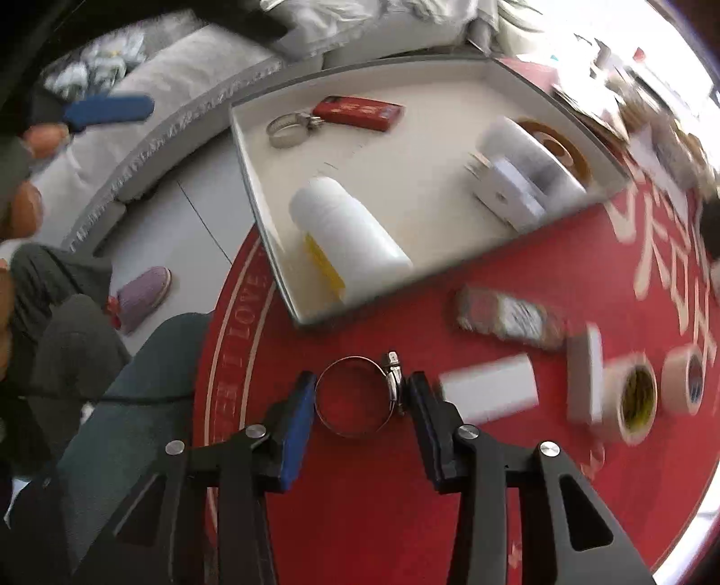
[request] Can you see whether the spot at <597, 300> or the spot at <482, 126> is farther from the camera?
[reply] spot at <482, 126>
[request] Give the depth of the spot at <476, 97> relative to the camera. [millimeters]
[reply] 204
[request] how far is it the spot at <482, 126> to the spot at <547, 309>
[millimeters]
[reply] 168
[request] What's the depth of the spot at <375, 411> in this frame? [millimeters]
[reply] 126
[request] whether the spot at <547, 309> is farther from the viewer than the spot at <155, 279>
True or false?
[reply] false
